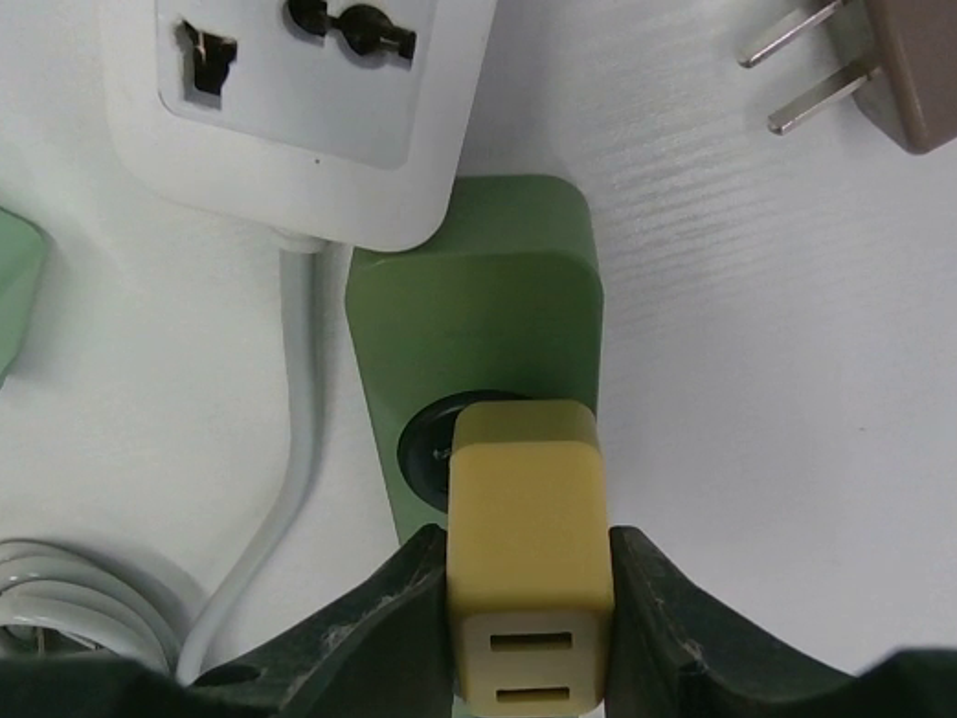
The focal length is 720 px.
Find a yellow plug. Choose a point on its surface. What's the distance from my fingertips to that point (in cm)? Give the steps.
Where the fingertips would meet: pixel (530, 525), depth ≈ 14.9 cm
Yellow plug: pixel (529, 568), depth ≈ 10.8 cm
Forward = object depth - fingertip depth = 10.8 - 14.9 = -4.1 cm
Right of the fingertips ≈ 0.1 cm
Down from the fingertips ≈ 0.1 cm
Straight-line distance = sqrt(forward^2 + right^2 + down^2) = sqrt((-4.1)^2 + 0.1^2 + 0.1^2) = 4.1 cm
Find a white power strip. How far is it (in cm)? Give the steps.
Location: (316, 138)
Edges: (111, 125), (465, 125)
Span in pixels = 465 - 111 = 354 px
Real span ≈ 4.8 cm
Distance = focal length * real span / span in pixels = 720 * 4.8 / 354 = 9.8 cm
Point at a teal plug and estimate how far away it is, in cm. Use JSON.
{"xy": [2, 248], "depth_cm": 12.9}
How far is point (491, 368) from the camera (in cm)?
13.0
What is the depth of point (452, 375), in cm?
13.1
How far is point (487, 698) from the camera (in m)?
0.121
